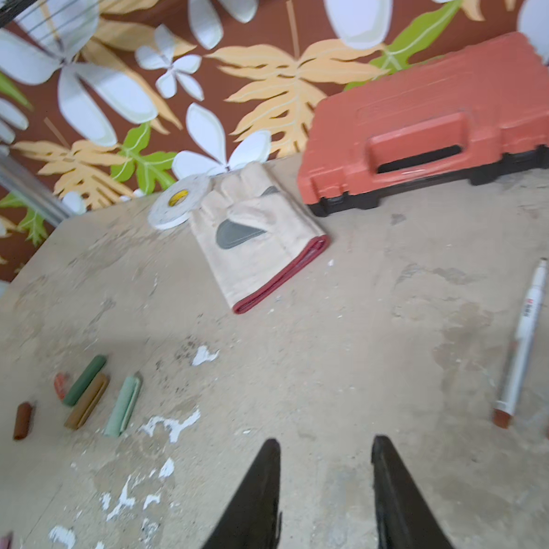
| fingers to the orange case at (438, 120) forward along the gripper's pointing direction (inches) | 11.4 |
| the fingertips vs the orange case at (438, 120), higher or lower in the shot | lower |
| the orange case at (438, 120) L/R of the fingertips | right |
